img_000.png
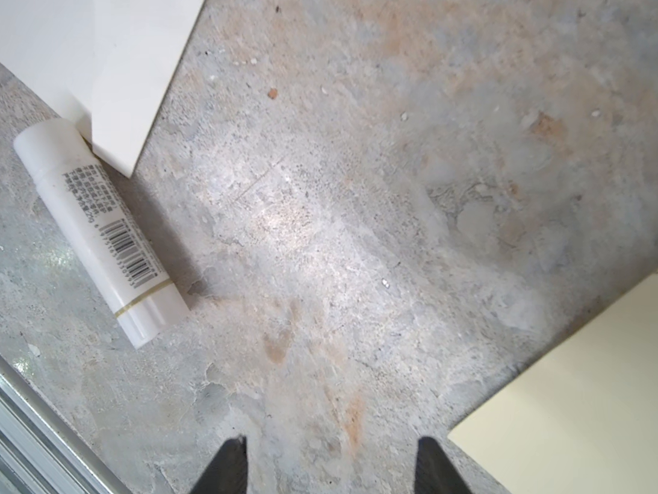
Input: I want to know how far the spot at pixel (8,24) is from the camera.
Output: Roughly 17cm from the viewpoint.
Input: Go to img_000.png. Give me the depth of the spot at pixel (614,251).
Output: Looks like 12cm.
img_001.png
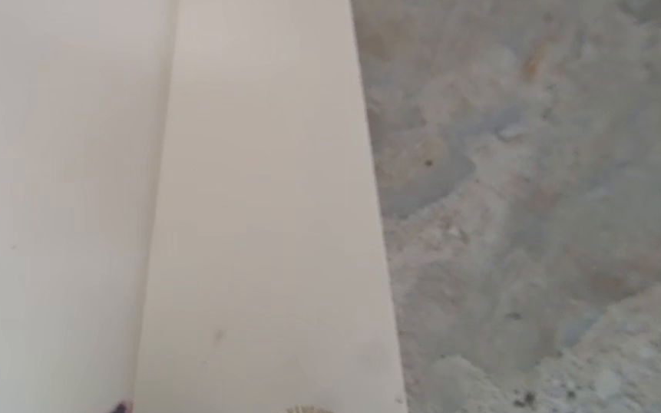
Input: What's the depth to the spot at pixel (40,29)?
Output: Looks like 7cm.
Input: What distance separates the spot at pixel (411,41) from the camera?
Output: It's about 9cm away.
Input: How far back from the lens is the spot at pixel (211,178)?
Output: Roughly 8cm from the viewpoint.
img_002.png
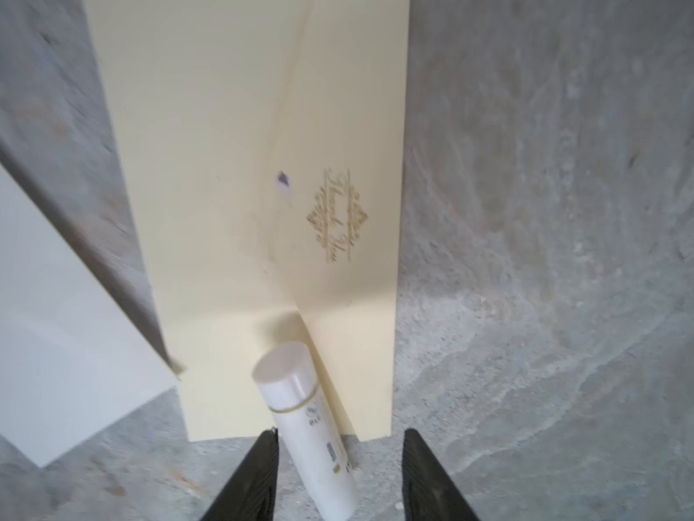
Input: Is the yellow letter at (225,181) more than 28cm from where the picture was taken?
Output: no
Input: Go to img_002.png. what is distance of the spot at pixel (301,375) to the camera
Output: It's about 12cm away.
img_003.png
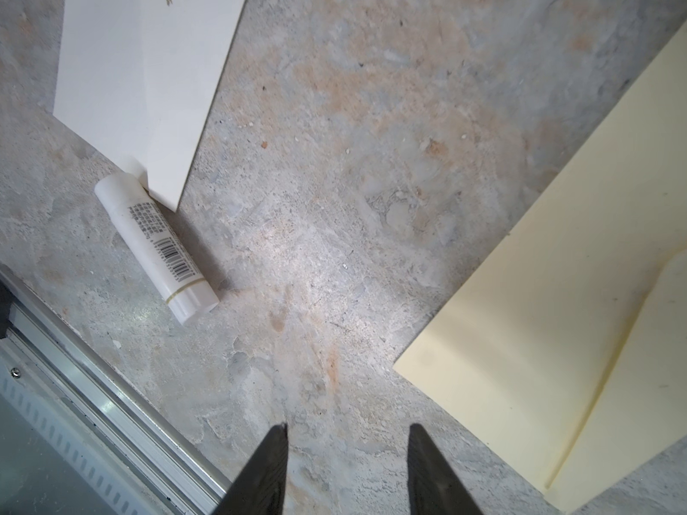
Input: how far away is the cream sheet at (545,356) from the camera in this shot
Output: I'd estimate 13cm.
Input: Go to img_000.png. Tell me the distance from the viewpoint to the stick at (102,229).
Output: Approximately 15cm.
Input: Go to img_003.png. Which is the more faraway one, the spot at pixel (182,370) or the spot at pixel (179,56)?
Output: I think the spot at pixel (182,370).
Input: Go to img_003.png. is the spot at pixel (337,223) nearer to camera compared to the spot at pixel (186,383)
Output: yes
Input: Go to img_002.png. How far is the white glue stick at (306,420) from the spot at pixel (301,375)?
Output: 2cm or so.
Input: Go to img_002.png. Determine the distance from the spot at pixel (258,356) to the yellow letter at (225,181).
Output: It's about 8cm.
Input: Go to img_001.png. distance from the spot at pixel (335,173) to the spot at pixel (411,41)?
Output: They're about 2cm apart.
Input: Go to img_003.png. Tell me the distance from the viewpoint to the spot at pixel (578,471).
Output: Approximately 14cm.
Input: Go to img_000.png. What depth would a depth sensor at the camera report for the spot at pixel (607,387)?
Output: Depth: 13cm.
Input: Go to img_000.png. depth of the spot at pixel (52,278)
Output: The spot at pixel (52,278) sits about 20cm away.
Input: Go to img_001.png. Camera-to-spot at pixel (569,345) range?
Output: I'd say 11cm.
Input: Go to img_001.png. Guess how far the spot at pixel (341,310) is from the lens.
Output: 9cm.
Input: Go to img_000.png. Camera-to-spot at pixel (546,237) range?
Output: Around 13cm.
